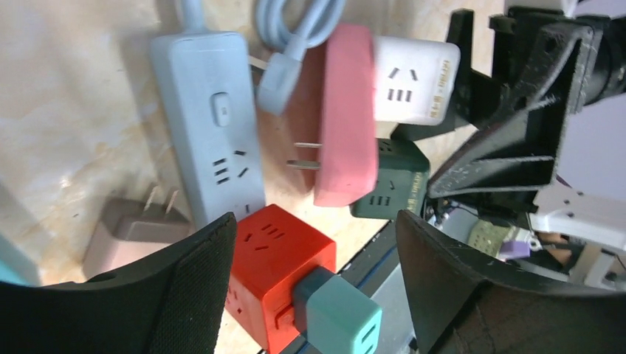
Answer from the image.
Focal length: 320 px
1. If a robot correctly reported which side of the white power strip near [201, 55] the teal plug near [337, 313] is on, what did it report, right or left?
Right
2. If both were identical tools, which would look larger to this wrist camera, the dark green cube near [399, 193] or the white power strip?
The white power strip
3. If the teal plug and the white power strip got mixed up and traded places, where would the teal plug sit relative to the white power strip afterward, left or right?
Left
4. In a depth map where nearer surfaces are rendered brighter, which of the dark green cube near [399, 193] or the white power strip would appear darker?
The dark green cube
